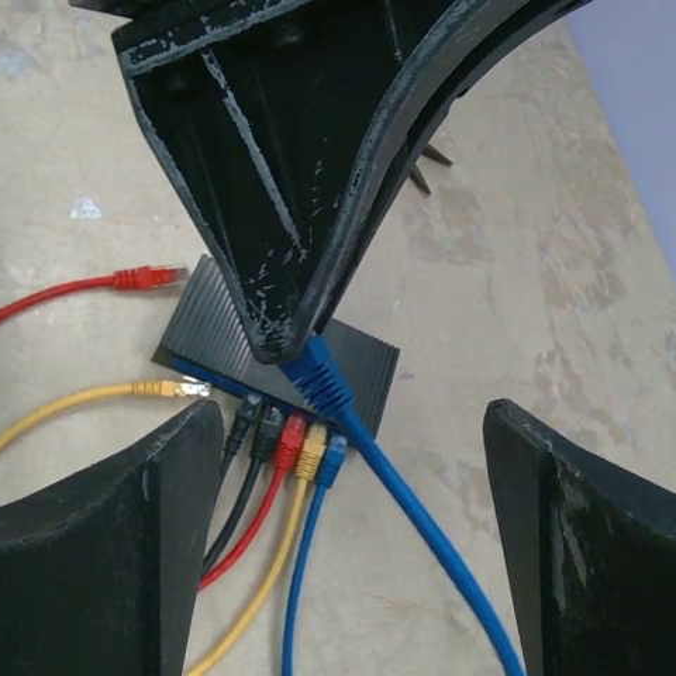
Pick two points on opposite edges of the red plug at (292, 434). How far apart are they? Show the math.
Actual size ≈ 3.5 cm
Edge pixels: (281, 471), (300, 413)
Apparent size = √((300 − 281)² + (471 − 413)²) = 61 px
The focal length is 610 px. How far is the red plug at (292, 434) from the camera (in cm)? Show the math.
Distance from the camera = focal length × actual size / apparent size = 610 × 3.5 / 61 = 35.0 cm
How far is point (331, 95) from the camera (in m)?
0.134
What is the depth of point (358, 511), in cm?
38.2
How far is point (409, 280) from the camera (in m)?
0.459
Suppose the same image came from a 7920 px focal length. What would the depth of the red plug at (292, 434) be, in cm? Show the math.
Distance from the camera = focal length × actual size / apparent size = 7920 × 3.5 / 61 = 454.4 cm
